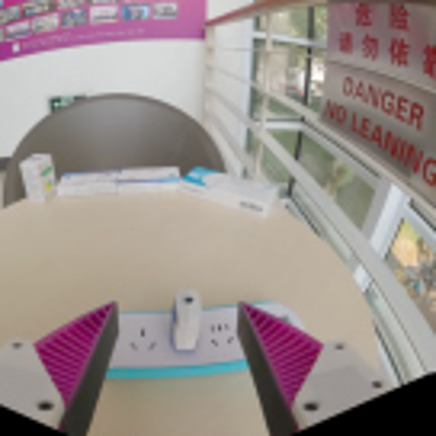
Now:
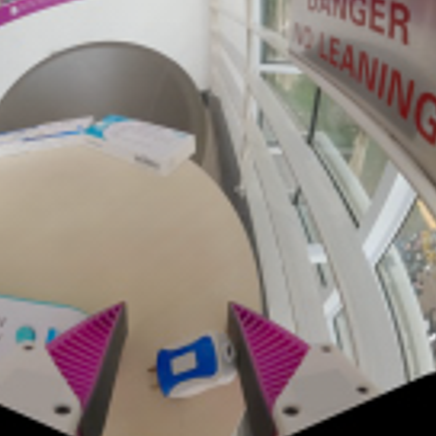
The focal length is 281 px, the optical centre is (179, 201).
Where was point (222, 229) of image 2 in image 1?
[319, 249]
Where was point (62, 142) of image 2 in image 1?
[157, 187]
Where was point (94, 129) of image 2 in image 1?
[191, 178]
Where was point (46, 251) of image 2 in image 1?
[203, 274]
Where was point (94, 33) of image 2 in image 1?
[93, 82]
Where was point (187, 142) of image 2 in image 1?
[273, 192]
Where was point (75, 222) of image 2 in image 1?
[216, 251]
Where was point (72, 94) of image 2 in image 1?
[96, 142]
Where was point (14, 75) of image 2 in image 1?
[9, 115]
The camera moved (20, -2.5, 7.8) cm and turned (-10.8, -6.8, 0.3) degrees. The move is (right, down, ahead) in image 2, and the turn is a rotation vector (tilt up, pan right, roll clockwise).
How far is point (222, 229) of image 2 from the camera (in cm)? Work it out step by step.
In image 1: (319, 249)
Lens distortion: too large to triangulate
Depth ≈ 26.4 cm
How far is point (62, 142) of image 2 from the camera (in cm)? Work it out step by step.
In image 1: (157, 187)
Lens distortion: too large to triangulate
Depth ≈ 40.1 cm
